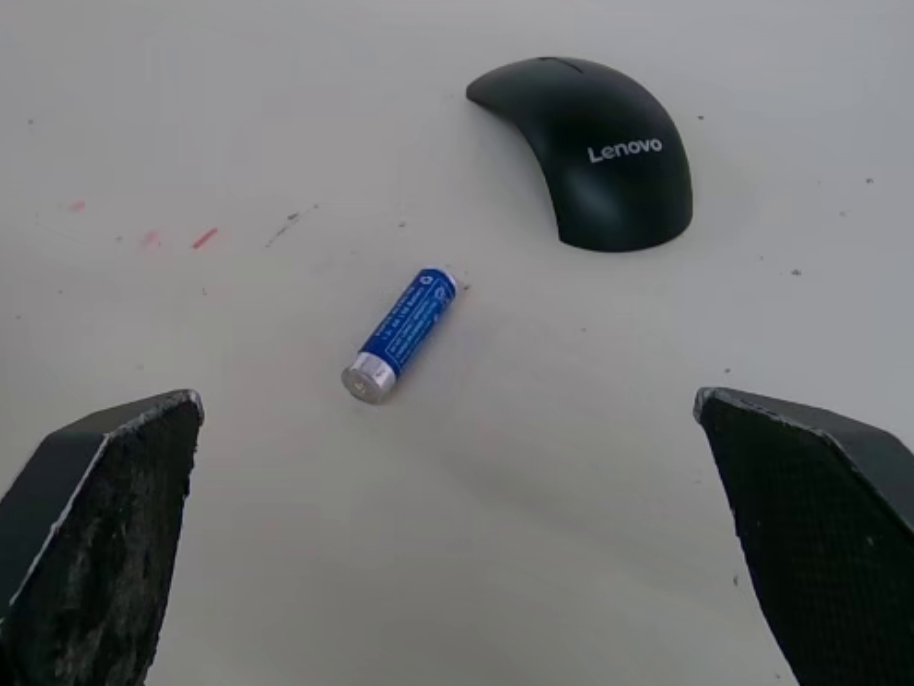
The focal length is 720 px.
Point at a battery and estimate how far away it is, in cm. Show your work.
Position in the image: (398, 334)
Opposite edges: (383, 321), (419, 349)
Apparent span = √((419 − 383)² + (349 − 321)²) = 46 px
Real span ≈ 1.4 cm
Distance = focal length × real span ÷ apparent span = 720 × 1.4 ÷ 46 = 21.9 cm
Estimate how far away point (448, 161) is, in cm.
27.8
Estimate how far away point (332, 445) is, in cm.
20.2
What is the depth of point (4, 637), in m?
0.05
